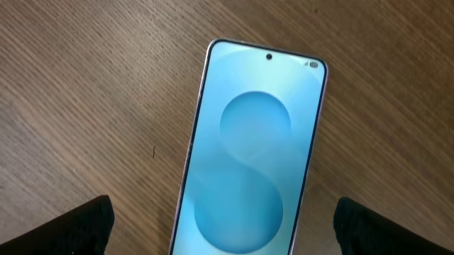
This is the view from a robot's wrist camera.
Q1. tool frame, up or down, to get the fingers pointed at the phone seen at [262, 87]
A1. up

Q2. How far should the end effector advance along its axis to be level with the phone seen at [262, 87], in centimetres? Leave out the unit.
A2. 6.5

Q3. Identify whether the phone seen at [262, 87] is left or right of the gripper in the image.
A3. right

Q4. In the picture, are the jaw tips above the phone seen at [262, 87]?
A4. no

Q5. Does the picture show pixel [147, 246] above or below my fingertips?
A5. below

